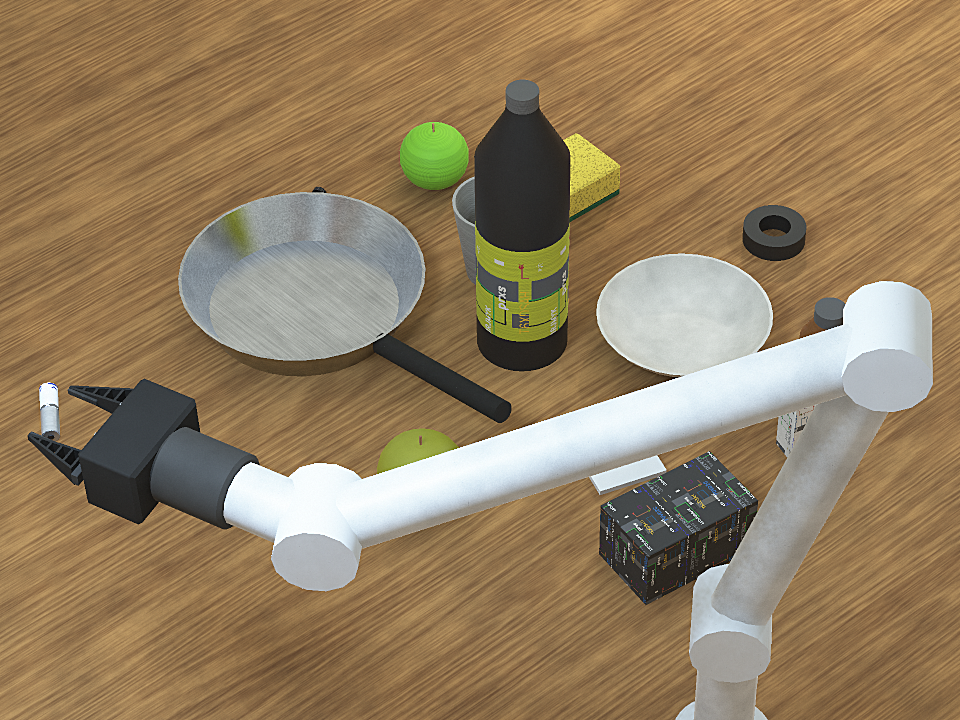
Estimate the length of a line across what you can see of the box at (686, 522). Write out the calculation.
Real span: about 14.1 cm
Endpoints: (608, 562), (749, 492)
Span in pixels = sqrt((749 - 608)^2 + (562 - 492)^2) = 157 px
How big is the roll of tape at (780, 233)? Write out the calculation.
Real span: about 6.2 cm
Endpoints: (743, 233), (805, 233)
Span in pixels = 805 - 743 = 62 px
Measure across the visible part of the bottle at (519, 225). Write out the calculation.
Real span: about 8.7 cm
Endpoints: (475, 225), (569, 225)
Span in pixels = 569 - 475 = 94 px
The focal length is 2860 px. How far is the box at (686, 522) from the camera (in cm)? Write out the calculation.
Depth = focal length * real span / span in pixels = 2860 * 14.1 / 157 = 256.9 cm
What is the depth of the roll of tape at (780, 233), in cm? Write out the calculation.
Depth = focal length * real span / span in pixels = 2860 * 6.2 / 62 = 286.0 cm
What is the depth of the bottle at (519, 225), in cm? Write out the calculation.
Depth = focal length * real span / span in pixels = 2860 * 8.7 / 94 = 264.7 cm
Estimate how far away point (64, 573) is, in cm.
256.7
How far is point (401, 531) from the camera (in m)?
2.09
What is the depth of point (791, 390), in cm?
204.4
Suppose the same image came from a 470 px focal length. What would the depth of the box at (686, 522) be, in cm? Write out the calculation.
Depth = focal length * real span / span in pixels = 470 * 14.1 / 157 = 42.2 cm
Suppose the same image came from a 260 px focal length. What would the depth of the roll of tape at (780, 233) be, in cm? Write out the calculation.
Depth = focal length * real span / span in pixels = 260 * 6.2 / 62 = 26.0 cm
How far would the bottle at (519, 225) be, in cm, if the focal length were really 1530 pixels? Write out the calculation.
Depth = focal length * real span / span in pixels = 1530 * 8.7 / 94 = 141.6 cm
